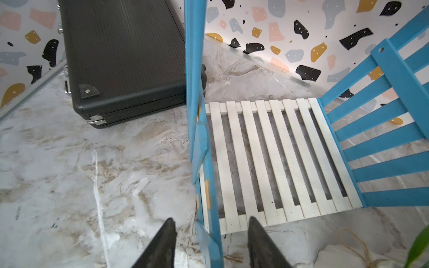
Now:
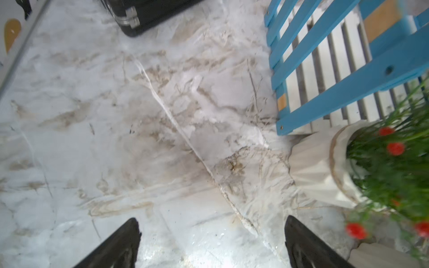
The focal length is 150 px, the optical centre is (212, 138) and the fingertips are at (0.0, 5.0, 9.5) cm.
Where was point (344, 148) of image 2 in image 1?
out of view
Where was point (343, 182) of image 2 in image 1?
out of view
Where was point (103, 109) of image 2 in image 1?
[40, 193]
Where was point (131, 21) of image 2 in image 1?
[96, 121]
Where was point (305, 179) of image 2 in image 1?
out of view
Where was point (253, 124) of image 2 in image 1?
[182, 248]
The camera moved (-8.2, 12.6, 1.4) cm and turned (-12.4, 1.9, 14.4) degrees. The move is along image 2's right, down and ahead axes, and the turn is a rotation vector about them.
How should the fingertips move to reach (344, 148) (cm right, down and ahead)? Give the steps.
Match in image 1: out of view, so can't triangulate
Depth by eye ≈ 15.1 cm
Right of the camera = (x - centre x) × depth / focal length = (344 - 212) × 15.1 / 150 = 13.3 cm
Down from the camera = (y - centre y) × depth / focal length = (148 - 138) × 15.1 / 150 = 1.0 cm
Offset = (right, down, depth) - fingertips = (13.3, 1.0, 15.1) - (0.0, 5.0, 9.5) = (13.3, -4.0, 5.6) cm
Between the fingers? no
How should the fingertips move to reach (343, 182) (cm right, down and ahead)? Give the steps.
Match in image 1: out of view, so can't triangulate
Depth by eye ≈ 14.8 cm
Right of the camera ≈ 13.0 cm
Down from the camera ≈ 4.0 cm
Offset = (right, down, depth) - fingertips = (13.0, 4.0, 14.8) - (0.0, 5.0, 9.5) = (13.0, -1.0, 5.3) cm
Between the fingers? no
